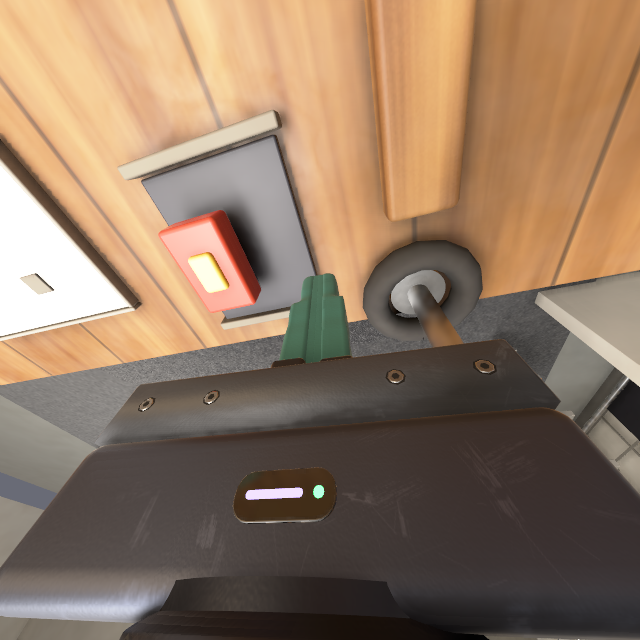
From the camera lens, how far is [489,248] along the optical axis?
22.7cm

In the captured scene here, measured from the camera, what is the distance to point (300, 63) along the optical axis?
15.6cm

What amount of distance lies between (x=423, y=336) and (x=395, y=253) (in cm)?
10.4

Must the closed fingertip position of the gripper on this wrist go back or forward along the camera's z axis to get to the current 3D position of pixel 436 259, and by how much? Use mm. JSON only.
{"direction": "forward", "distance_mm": 56}

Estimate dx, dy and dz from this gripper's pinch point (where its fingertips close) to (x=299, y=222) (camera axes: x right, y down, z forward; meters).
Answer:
(-0.019, -0.067, 0.058)

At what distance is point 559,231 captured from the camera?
21.6cm

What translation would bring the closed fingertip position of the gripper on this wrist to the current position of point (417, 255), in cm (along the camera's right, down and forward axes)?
(8.6, -3.7, 5.7)

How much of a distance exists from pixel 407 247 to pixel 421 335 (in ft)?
0.34

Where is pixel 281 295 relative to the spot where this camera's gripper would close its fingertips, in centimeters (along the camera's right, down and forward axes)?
(-4.3, -0.6, 10.5)

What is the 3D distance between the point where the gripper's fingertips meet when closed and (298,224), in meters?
0.09

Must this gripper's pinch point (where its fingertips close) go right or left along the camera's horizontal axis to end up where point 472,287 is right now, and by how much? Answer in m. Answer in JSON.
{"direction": "right", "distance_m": 0.144}

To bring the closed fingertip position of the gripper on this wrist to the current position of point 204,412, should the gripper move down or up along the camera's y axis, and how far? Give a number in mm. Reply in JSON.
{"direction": "down", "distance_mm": 45}

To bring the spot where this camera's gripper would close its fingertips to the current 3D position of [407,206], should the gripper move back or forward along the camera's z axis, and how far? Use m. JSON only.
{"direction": "forward", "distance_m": 0.030}

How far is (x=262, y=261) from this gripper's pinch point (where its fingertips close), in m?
0.11

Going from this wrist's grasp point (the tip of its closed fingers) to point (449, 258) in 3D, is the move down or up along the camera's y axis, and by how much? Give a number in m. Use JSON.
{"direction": "up", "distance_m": 0.034}

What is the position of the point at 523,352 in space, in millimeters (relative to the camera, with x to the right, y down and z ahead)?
(1255, 200, 1443)

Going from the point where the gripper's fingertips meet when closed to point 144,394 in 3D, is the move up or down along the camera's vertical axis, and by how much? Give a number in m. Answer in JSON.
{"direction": "down", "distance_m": 0.043}

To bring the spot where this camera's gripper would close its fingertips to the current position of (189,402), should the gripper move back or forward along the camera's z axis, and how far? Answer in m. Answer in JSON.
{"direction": "back", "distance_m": 0.086}

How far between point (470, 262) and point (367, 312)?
0.10 metres

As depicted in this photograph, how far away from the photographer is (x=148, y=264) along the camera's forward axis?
25.0 cm
